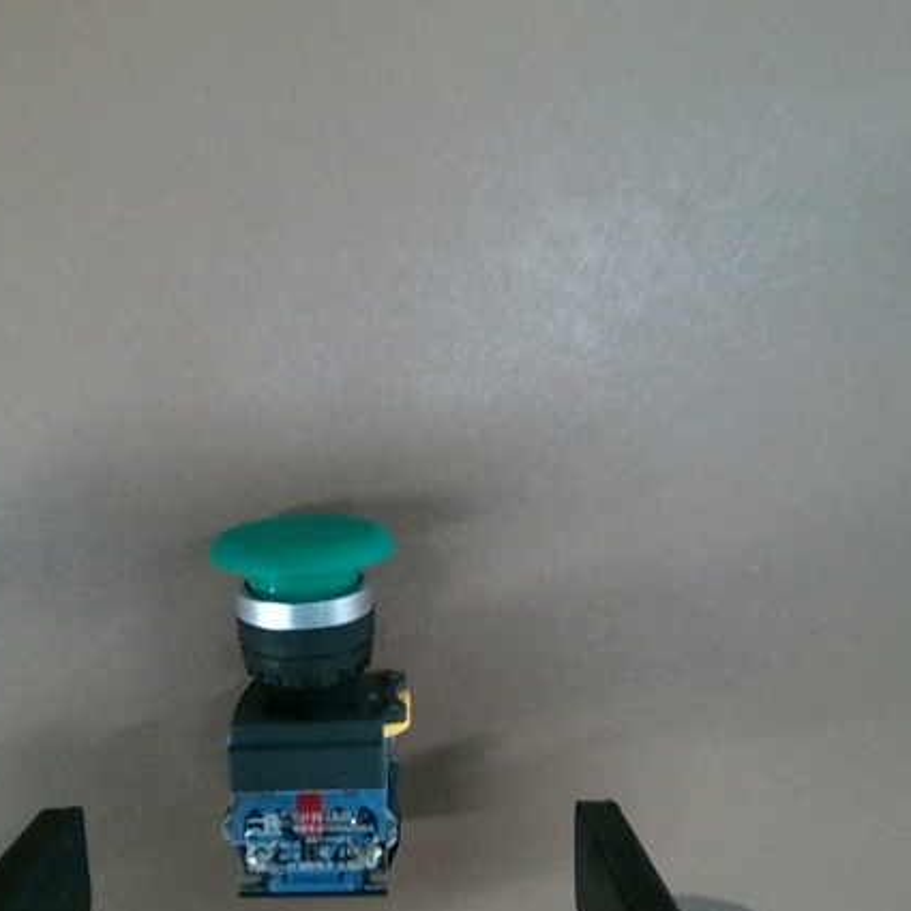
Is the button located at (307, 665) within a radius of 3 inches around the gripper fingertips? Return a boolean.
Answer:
true
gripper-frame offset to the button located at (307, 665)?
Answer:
0.2 inches to the left, then 1.0 inches up, then 0.6 inches forward
